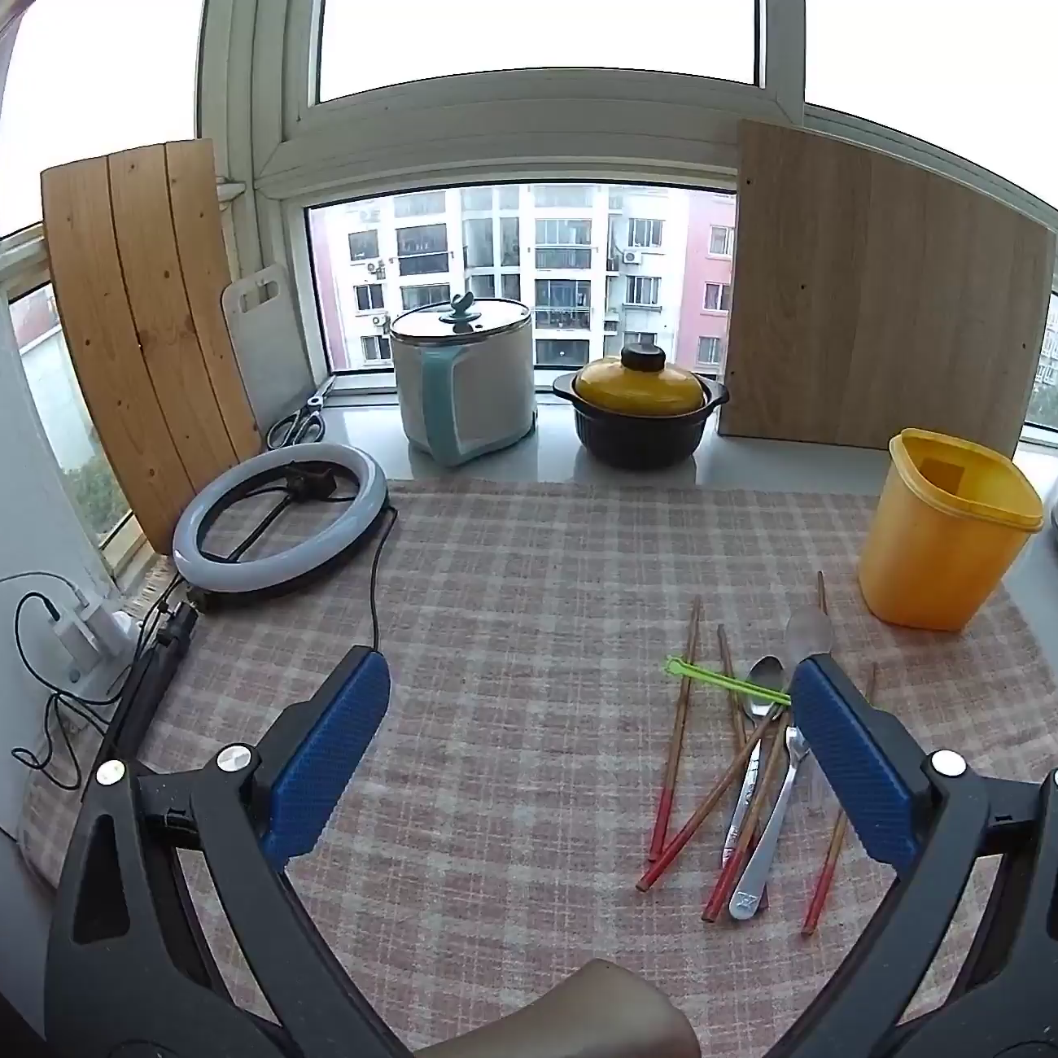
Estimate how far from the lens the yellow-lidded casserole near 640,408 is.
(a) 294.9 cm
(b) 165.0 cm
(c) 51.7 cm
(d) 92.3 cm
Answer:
(c) 51.7 cm
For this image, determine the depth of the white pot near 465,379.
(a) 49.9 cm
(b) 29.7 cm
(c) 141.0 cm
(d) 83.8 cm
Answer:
(a) 49.9 cm
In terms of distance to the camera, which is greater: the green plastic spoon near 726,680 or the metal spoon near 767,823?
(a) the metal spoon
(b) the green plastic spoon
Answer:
(b) the green plastic spoon
